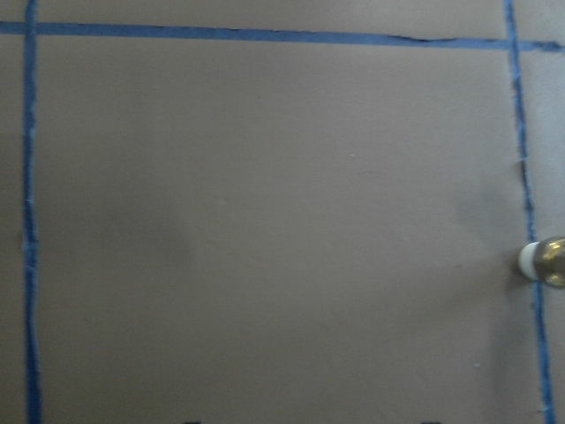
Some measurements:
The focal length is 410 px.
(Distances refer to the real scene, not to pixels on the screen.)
Measure the straight-line distance from the spot at [33, 266] to the spot at [380, 272].
Roughly 26.3 centimetres in a straight line.
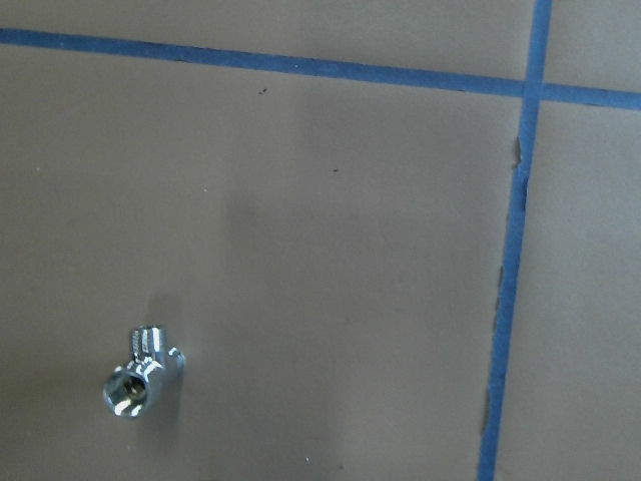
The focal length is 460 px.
Measure the straight-line distance from the spot at [211, 321] to the spot at [360, 76].
Roughly 17.4 centimetres in a straight line.
